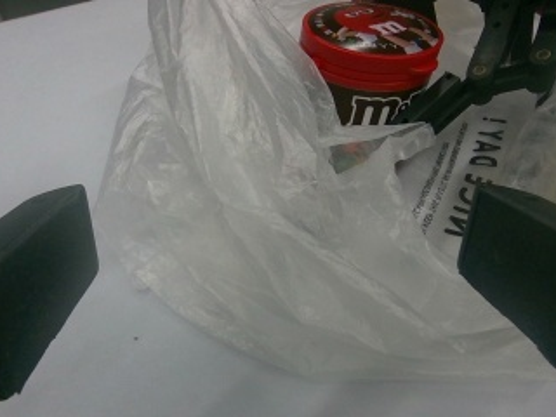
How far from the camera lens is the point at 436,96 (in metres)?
0.174

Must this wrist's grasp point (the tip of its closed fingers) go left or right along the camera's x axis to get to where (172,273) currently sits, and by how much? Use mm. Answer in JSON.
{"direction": "left", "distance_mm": 43}

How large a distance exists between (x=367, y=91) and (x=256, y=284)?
0.314 feet

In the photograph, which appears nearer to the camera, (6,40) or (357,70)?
(357,70)

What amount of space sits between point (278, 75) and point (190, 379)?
11.2cm

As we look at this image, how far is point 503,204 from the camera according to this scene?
0.072 meters

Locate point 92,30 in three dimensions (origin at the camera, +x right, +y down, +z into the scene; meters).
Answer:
(-0.174, -0.168, 0.341)

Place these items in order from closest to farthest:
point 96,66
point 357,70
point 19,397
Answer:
point 19,397
point 357,70
point 96,66

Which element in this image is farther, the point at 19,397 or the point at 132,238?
the point at 132,238

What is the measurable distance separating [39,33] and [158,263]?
299 millimetres

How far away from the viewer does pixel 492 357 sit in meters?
0.145

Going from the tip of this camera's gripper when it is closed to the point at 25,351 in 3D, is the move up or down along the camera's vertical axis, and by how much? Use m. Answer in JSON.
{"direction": "down", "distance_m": 0.029}

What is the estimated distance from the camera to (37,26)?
339 millimetres

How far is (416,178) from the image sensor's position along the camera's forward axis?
8.57 inches

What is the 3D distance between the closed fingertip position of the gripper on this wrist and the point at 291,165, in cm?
1.6

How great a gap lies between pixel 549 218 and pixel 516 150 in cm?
20.6

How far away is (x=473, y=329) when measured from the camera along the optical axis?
14.3 centimetres

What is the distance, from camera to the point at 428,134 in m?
0.184

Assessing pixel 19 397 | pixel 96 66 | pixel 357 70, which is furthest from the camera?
pixel 96 66

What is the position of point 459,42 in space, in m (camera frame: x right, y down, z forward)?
(0.145, -0.133, 0.311)

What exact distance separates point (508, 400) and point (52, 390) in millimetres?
160

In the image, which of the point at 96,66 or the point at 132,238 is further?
the point at 96,66

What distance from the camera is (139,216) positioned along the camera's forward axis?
17.1 centimetres

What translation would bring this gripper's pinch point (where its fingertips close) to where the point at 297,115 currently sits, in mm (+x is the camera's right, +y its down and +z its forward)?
(9, -27, 20)

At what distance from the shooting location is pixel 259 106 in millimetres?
124

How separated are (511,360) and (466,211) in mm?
79

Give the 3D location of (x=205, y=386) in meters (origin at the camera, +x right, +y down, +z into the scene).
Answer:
(-0.026, 0.063, 0.132)
